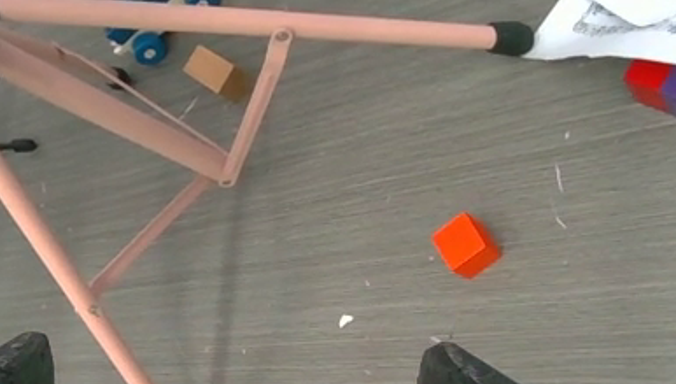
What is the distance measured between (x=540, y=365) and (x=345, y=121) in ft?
0.694

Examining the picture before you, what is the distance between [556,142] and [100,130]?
1.360ft

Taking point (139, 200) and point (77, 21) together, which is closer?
point (77, 21)

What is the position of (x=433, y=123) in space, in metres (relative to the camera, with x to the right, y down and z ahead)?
(0.059, -0.042, 0.497)

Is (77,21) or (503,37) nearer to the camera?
(77,21)

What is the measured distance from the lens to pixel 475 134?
47.8 centimetres

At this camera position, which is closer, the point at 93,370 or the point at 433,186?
the point at 433,186

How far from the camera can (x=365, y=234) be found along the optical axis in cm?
49.8

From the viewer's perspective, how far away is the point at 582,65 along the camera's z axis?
0.456m

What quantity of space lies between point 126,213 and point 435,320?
0.989 ft

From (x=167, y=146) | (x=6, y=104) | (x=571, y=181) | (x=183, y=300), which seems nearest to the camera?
(x=571, y=181)

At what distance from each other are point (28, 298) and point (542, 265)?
46.8cm

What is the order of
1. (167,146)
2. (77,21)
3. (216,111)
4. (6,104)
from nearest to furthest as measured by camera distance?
(77,21) < (167,146) < (216,111) < (6,104)

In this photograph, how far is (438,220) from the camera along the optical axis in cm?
47.3

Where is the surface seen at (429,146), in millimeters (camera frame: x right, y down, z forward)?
(56, -28, 492)

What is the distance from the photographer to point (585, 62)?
45.5cm

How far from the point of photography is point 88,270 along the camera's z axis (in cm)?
63.7

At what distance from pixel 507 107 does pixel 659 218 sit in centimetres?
11.1

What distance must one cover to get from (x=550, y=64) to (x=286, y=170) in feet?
0.624

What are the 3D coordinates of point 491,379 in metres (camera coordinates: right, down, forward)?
(0.023, 0.028, 0.115)

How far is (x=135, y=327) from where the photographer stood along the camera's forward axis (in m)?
0.587

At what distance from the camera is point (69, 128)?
71.0 centimetres

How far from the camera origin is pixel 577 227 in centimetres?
42.8
